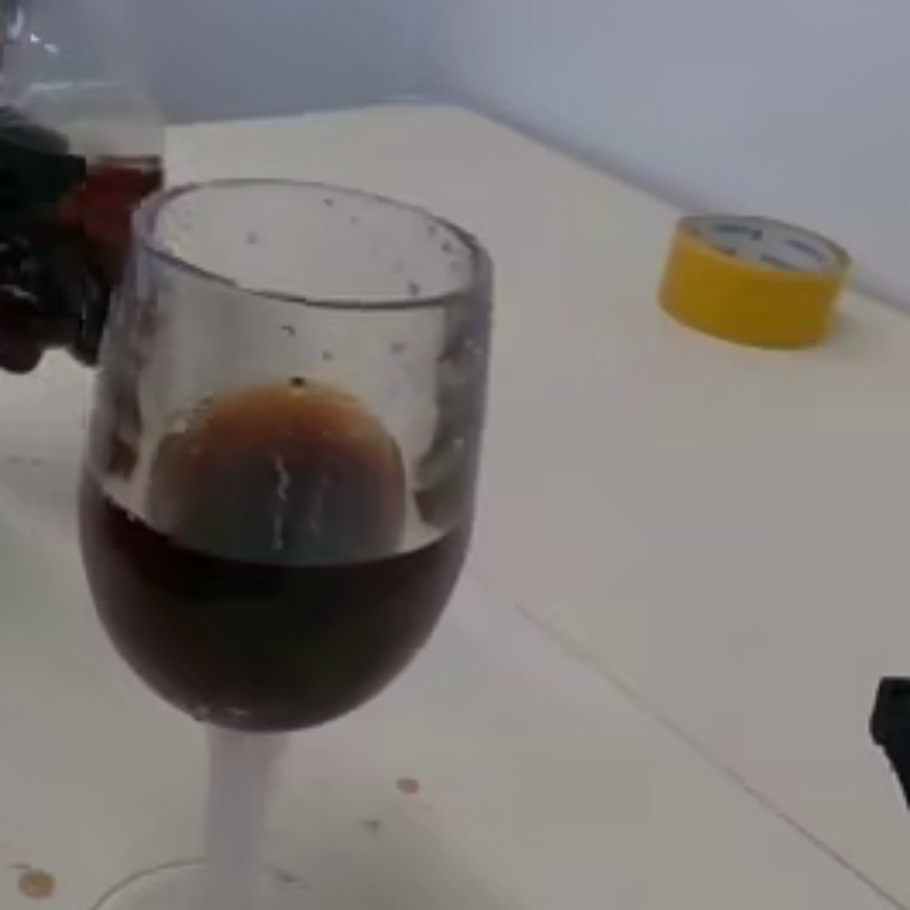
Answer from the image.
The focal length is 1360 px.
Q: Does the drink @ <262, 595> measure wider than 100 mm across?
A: no
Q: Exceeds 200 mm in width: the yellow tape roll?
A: no
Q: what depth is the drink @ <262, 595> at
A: 227 mm
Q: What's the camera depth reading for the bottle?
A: 374 mm
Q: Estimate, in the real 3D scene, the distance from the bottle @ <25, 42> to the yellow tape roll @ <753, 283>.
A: 402 mm
